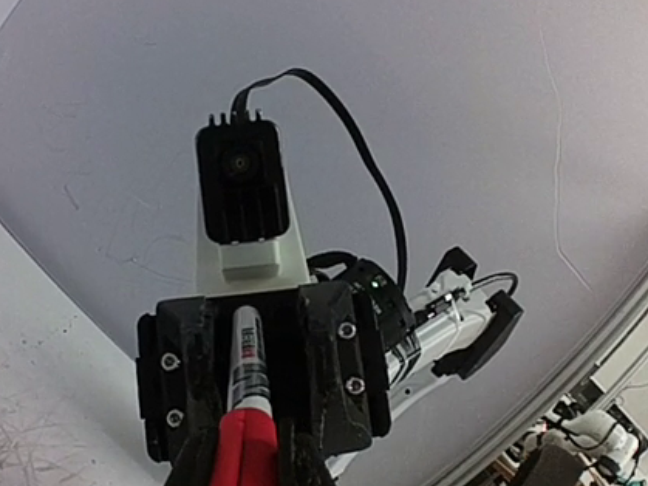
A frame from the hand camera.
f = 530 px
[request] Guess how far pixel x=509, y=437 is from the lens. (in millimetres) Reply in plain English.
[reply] In this image, the depth of pixel x=509, y=437 is roughly 762 mm.
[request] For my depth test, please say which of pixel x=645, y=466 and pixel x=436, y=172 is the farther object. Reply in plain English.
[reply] Seen from the camera, of pixel x=645, y=466 and pixel x=436, y=172 the further one is pixel x=645, y=466.
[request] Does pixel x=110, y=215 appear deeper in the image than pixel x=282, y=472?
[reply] Yes
